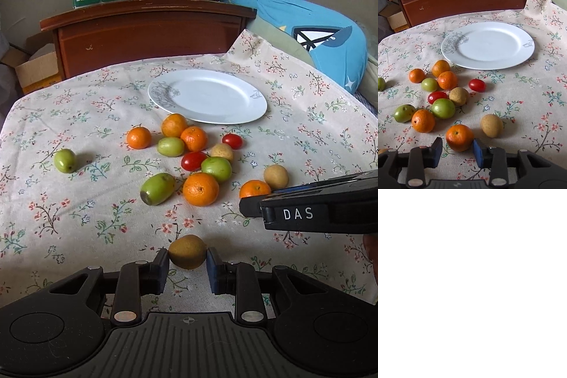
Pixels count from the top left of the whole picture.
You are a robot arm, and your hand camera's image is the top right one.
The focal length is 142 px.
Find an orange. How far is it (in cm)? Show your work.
Position in the image: (459, 137)
Endpoints: (454, 150), (464, 124)
Size in the image = sqrt((464 - 454)**2 + (150 - 124)**2) = 28 px
True size ~ 3.2 cm
Distance = focal length * true size / size in the image = 142 * 3.2 / 28 = 16.2 cm
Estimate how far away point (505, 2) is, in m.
0.35
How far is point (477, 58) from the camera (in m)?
0.27
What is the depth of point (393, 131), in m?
0.21
